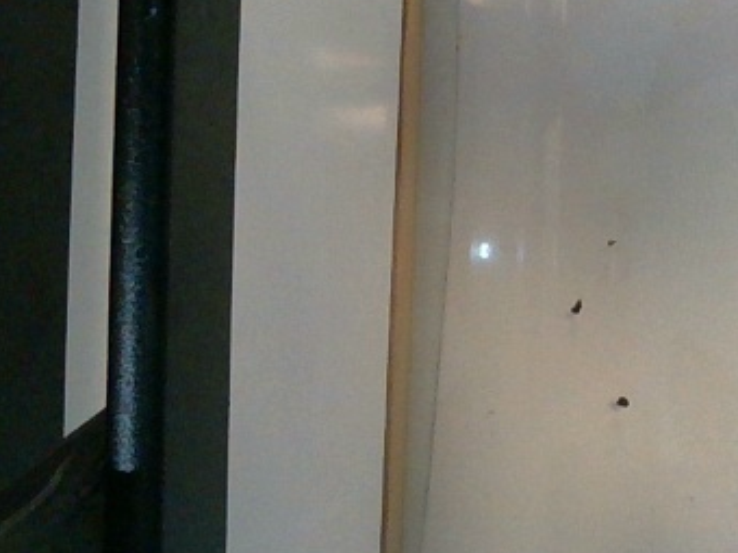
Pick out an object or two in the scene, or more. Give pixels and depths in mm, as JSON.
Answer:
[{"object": "handle", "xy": [159, 159], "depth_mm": 83}]

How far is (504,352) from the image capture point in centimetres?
24.7

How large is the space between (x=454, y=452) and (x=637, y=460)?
52 millimetres

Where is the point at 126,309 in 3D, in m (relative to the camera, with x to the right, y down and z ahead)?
(-0.023, 0.003, 0.084)

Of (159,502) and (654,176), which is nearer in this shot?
(159,502)

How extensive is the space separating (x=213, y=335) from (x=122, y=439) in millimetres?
14

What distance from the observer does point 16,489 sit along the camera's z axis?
0.09 m

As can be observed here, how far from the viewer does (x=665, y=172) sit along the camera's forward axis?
0.750 feet

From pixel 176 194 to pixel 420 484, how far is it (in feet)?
0.62

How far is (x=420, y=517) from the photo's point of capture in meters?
0.26

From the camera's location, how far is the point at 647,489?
23.0cm

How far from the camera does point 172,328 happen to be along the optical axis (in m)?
0.09

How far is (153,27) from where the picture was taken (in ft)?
0.27

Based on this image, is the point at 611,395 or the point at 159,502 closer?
the point at 159,502

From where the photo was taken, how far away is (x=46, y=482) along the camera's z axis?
0.09 metres

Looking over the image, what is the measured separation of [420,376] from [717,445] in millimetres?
85

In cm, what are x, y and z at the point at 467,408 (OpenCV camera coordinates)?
(2.9, 3.8, 25.1)
